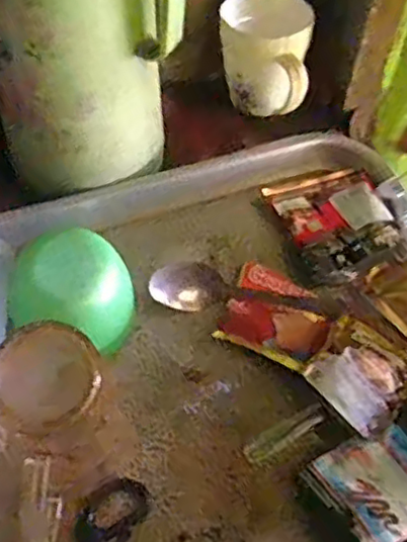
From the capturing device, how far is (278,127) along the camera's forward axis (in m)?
0.651

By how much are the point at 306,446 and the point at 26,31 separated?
13.34 inches

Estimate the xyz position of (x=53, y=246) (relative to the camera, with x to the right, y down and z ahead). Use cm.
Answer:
(-10.6, -1.9, 44.4)

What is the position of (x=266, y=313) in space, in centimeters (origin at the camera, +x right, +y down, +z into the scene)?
(4.6, 2.9, 50.2)

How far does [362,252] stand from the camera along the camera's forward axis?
505 millimetres

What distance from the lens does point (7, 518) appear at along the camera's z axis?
417 millimetres

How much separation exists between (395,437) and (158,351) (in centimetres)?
16.8

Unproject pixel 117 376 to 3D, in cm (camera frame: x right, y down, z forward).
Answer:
(-6.4, 7.3, 47.6)

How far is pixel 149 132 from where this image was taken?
0.525 meters

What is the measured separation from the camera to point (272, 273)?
0.515 meters

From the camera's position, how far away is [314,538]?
0.446m

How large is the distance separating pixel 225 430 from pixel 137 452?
6.4 cm

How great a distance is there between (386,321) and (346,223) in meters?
0.084

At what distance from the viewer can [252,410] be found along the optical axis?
0.481 meters

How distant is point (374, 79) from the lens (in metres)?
0.584

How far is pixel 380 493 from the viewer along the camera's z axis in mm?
421

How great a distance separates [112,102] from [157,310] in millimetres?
162

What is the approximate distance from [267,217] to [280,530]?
226 millimetres
